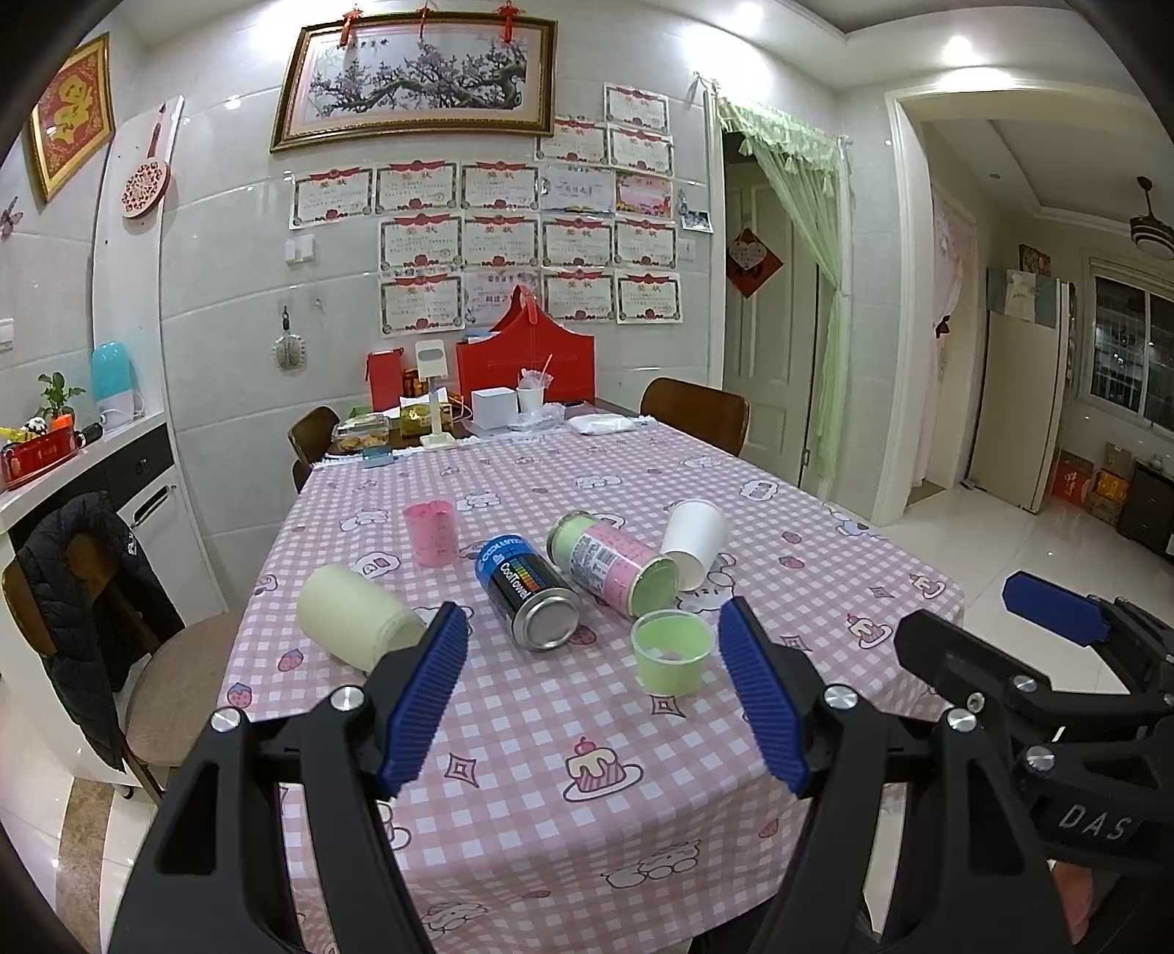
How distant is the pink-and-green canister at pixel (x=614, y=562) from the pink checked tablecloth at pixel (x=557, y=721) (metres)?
0.153 m

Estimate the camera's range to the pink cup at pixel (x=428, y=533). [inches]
18.9 in

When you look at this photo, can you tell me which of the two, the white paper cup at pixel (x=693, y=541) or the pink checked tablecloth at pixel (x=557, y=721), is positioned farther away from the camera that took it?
the white paper cup

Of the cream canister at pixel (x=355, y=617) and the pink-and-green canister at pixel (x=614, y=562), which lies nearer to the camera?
the cream canister

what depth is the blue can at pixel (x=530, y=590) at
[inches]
14.1 in

